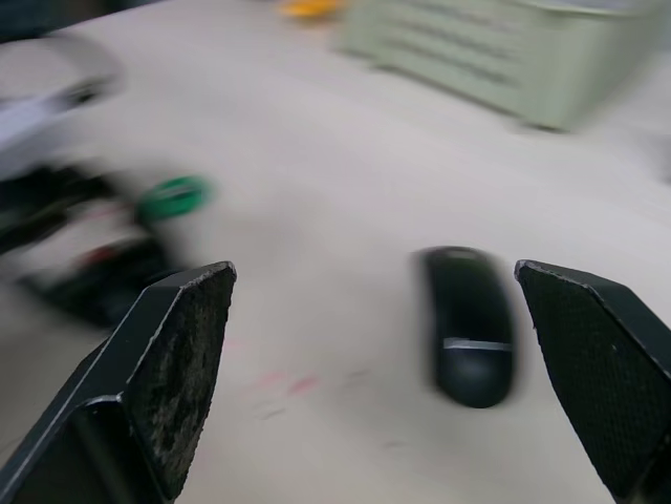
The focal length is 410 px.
Which has the larger depth value, point (498,36) or the point at (470,327)? Tell me briefly.
=> Point (498,36), I'd say.
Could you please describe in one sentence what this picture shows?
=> A blurry view from between two dark gripper fingers shows a pale surface with a black rounded object resembling a computer mouse, a pale green container at the back, and a green ring-like item beside some dark and white items on the left.
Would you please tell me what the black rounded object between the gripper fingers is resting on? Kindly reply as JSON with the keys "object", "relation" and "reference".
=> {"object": "black rounded object", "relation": "on", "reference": "pale surface"}
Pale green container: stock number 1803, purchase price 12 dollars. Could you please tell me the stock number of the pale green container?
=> Stock number 1803.
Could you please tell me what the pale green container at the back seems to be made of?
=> It seems to be made of plastic.
Is the camera closer to point (570,59) than to point (164,447)? True or false?
=> False.
